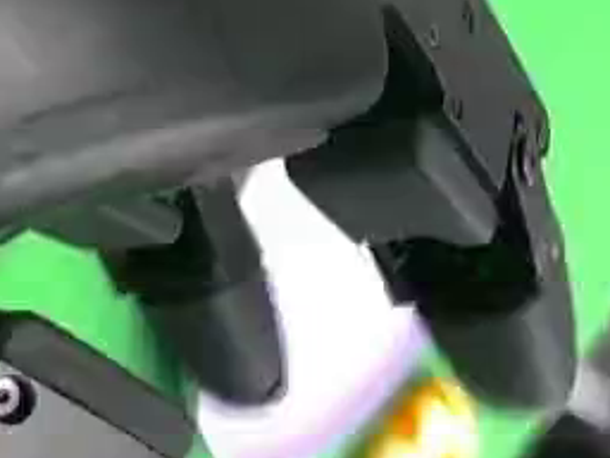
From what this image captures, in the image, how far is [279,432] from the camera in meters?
0.396

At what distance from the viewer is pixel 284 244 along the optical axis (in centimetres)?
36.0

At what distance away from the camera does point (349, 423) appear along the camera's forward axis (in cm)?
41.9

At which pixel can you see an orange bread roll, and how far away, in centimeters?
(422, 447), 53.3 centimeters

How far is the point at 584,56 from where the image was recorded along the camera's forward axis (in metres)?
0.583

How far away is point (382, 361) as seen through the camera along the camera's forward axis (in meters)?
0.433

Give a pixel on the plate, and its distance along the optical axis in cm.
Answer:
(322, 382), 41.5 cm
